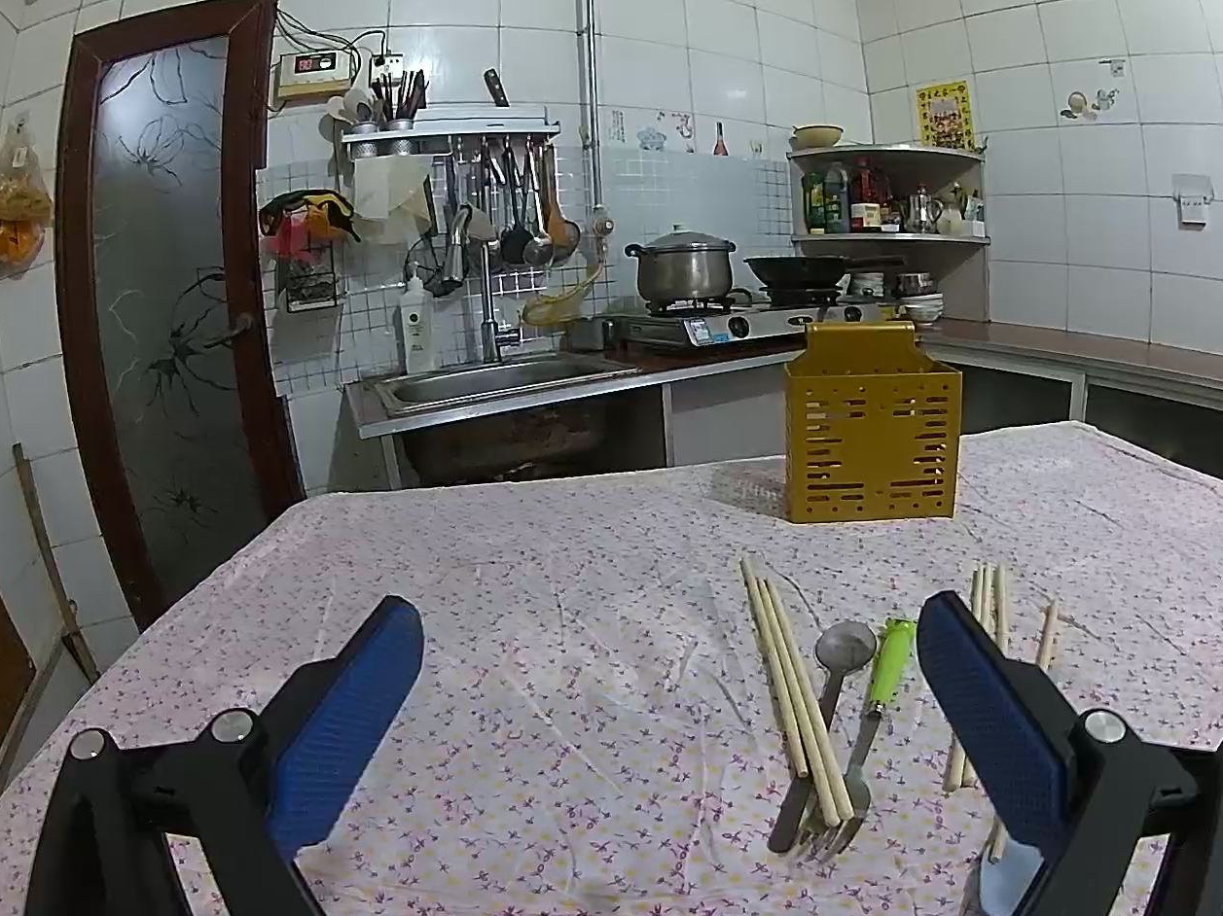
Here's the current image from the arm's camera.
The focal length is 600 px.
Which way across the photo must the pink floral cloth at pixel x=550, y=873 be dragged so that it reaches the green-handled fork at pixel x=901, y=631? Answer right or left.
right
The pink floral cloth at pixel x=550, y=873 stays put while the metal spoon at pixel x=847, y=645 is moved to it. Is that move closer to the camera or farther from the camera?
closer
Looking at this image, is the pot at pixel x=685, y=263 narrow enough for a gripper whose fingers open to 12 cm? (yes/no)
no
Does the green-handled fork at pixel x=901, y=631 appear to the left or to the right of the pot at pixel x=685, y=263 in the frame?
right
Relative to the green-handled fork at pixel x=901, y=631, is the pink floral cloth at pixel x=550, y=873 closer to or farther from the camera?
closer
Destination is the metal spoon at pixel x=847, y=645. Moving the pot at pixel x=685, y=263 there: closer to the camera or farther from the camera?
closer
Keeping the metal spoon at pixel x=847, y=645 where it is, which way must the pink floral cloth at pixel x=550, y=873 be moved to reach it, right or left?
right
Toward the pot at pixel x=685, y=263 in the image: is the green-handled fork at pixel x=901, y=631 moved up or down?
up
